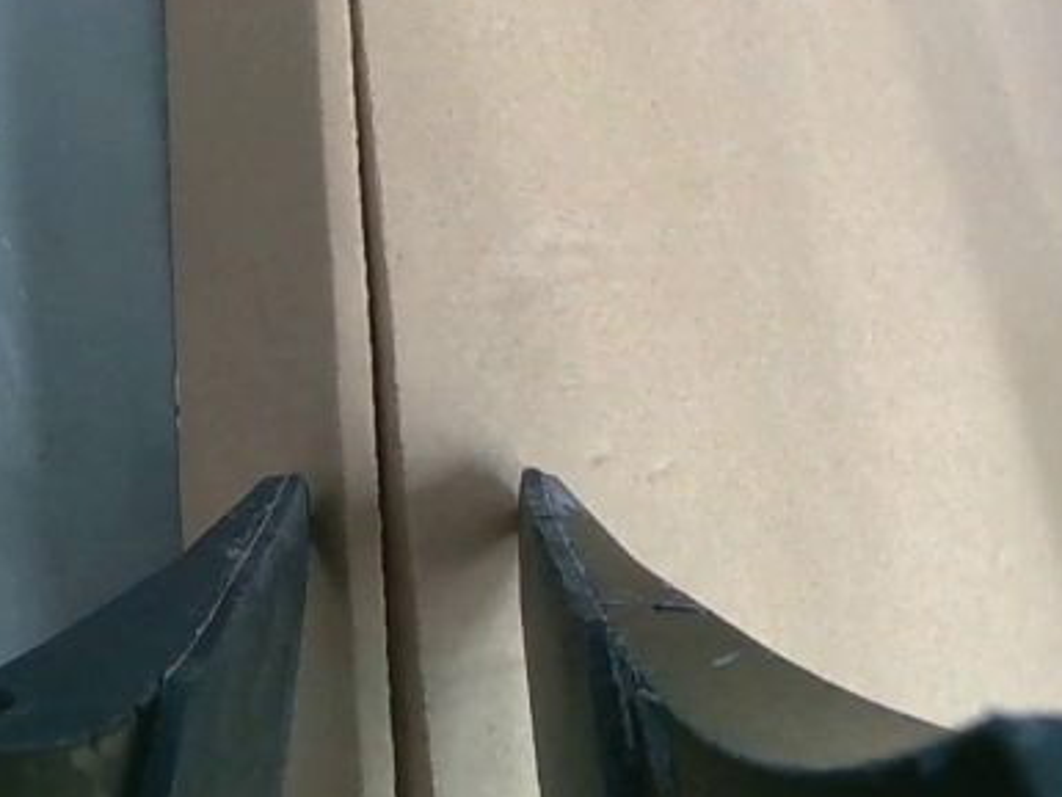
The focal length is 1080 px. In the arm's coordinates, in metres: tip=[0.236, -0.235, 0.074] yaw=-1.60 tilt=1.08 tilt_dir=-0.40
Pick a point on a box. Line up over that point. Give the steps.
Box: pixel (776, 183)
Spot straight below the gripper: (407, 501)
Error right in the image ≈ 0.067 m
Error up in the image ≈ 0.053 m
Image right, in the arm's axes = (cos(yaw), sin(yaw)) = (cos(-1.60), sin(-1.60)) = (-0.029, -1.000)
Image up, in the arm's axes = (-sin(yaw), cos(yaw)) = (1.000, -0.029)
Move = error right × image right + error up × image up = 0.067 × (-0.029, -1.000) + 0.053 × (1.000, -0.029) = (0.051, -0.069) m
New position = tip + move = (0.236, -0.235) + (0.051, -0.069) = (0.287, -0.304) m
Distance to move = √(0.051² + (-0.069)²) = 0.086 m
Lined up to begin with (within 0.02 m)? 0.086 ≥ 0.02, so no
